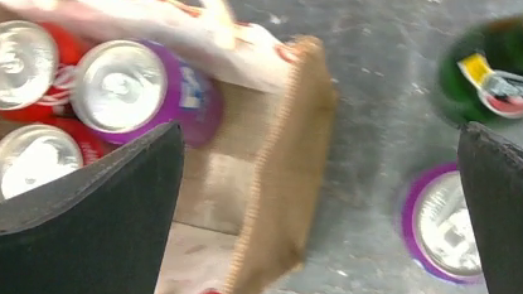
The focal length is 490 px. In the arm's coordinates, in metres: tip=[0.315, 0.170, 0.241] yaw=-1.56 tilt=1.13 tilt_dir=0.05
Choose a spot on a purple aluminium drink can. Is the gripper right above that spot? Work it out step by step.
Purple aluminium drink can: pixel (136, 86)
Where the gripper would land: (345, 179)
Offset right in the picture: about -0.113 m
Offset up in the picture: about 0.047 m
Picture right, in the arm's axes = (cos(yaw), sin(yaw)) = (cos(-1.56), sin(-1.56)) = (0.011, -1.000)
Picture up, in the arm's axes = (-sin(yaw), cos(yaw)) = (1.000, 0.011)
Move = offset right * picture right + offset up * picture up = -0.113 * (0.011, -1.000) + 0.047 * (1.000, 0.011) = (0.046, 0.114) m
Target = tip + move = (0.315, 0.170) + (0.046, 0.114) = (0.361, 0.284) m
Distance to move = sqrt(0.046^2 + 0.114^2) = 0.123 m
Lined up (within 0.02 m)? 0.123 >= 0.02, so no
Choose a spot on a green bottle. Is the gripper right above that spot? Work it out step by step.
Green bottle: pixel (499, 71)
Where the gripper would land: (345, 179)
Offset right in the picture: about 0.085 m
Offset up in the picture: about 0.047 m
Picture right, in the arm's axes = (cos(yaw), sin(yaw)) = (cos(-1.56), sin(-1.56)) = (0.011, -1.000)
Picture up, in the arm's axes = (-sin(yaw), cos(yaw)) = (1.000, 0.011)
Move = offset right * picture right + offset up * picture up = 0.085 * (0.011, -1.000) + 0.047 * (1.000, 0.011) = (0.048, -0.084) m
Target = tip + move = (0.315, 0.170) + (0.048, -0.084) = (0.363, 0.086) m
Distance to move = sqrt(0.048^2 + (-0.084)^2) = 0.097 m
Lined up (within 0.02 m)? 0.097 >= 0.02, so no
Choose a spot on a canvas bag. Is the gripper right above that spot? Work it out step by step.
Canvas bag: pixel (226, 177)
Where the gripper would land: (345, 179)
Offset right in the picture: about -0.091 m
Offset up in the picture: about 0.002 m
Picture right, in the arm's axes = (cos(yaw), sin(yaw)) = (cos(-1.56), sin(-1.56)) = (0.011, -1.000)
Picture up, in the arm's axes = (-sin(yaw), cos(yaw)) = (1.000, 0.011)
Move = offset right * picture right + offset up * picture up = -0.091 * (0.011, -1.000) + 0.002 * (1.000, 0.011) = (0.001, 0.091) m
Target = tip + move = (0.315, 0.170) + (0.001, 0.091) = (0.316, 0.261) m
Distance to move = sqrt(0.001^2 + 0.091^2) = 0.091 m
Lined up (within 0.02 m)? 0.091 >= 0.02, so no
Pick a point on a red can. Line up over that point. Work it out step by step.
Red can: pixel (20, 63)
Where the gripper would land: (345, 179)
Offset right in the picture: about -0.184 m
Offset up in the picture: about 0.061 m
Picture right, in the arm's axes = (cos(yaw), sin(yaw)) = (cos(-1.56), sin(-1.56)) = (0.011, -1.000)
Picture up, in the arm's axes = (-sin(yaw), cos(yaw)) = (1.000, 0.011)
Move = offset right * picture right + offset up * picture up = -0.184 * (0.011, -1.000) + 0.061 * (1.000, 0.011) = (0.059, 0.185) m
Target = tip + move = (0.315, 0.170) + (0.059, 0.185) = (0.374, 0.355) m
Distance to move = sqrt(0.059^2 + 0.185^2) = 0.194 m
Lined up to begin with (within 0.02 m)? 0.194 >= 0.02, so no
